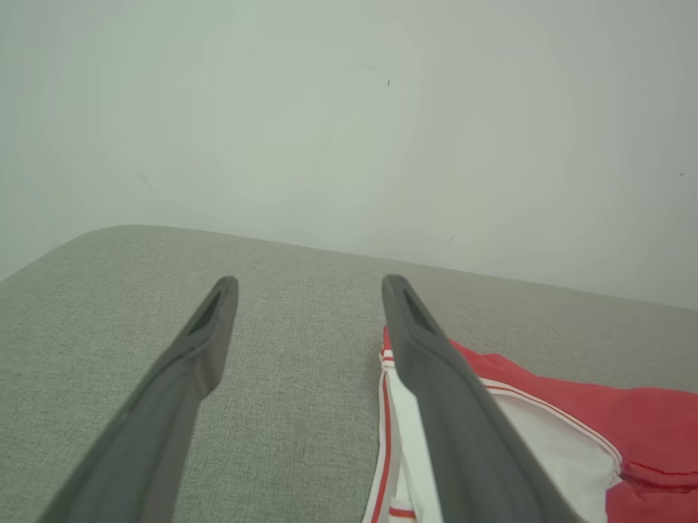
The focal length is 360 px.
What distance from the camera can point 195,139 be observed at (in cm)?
58.6

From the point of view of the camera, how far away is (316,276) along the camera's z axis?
413mm

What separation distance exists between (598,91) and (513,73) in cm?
15.0

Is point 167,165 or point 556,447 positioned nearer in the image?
point 556,447

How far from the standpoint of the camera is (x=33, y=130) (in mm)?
551

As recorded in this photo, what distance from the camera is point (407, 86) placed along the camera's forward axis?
59.0 centimetres

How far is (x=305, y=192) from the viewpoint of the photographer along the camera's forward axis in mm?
640

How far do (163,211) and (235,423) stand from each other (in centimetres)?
53.2

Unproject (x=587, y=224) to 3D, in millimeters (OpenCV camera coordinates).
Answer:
(449, -69, 711)

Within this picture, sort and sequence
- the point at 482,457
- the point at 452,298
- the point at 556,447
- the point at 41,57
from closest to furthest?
the point at 482,457, the point at 556,447, the point at 452,298, the point at 41,57

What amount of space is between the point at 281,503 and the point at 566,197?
2.322 ft

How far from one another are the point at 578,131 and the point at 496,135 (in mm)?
140

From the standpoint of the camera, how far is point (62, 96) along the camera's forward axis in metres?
0.536

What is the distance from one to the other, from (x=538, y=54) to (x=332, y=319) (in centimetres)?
55.6

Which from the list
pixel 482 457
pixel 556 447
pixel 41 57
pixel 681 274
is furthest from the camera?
pixel 681 274

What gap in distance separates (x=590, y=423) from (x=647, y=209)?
642 millimetres

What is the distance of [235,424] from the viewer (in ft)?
0.715

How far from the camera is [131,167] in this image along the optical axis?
23.27 inches

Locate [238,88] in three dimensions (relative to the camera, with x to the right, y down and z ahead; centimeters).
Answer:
(-18.1, -28.4, 56.5)

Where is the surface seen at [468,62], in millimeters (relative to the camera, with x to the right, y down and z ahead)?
(187, -316, 585)

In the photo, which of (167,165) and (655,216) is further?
(655,216)

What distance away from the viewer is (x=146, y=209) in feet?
2.042

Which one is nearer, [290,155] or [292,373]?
[292,373]
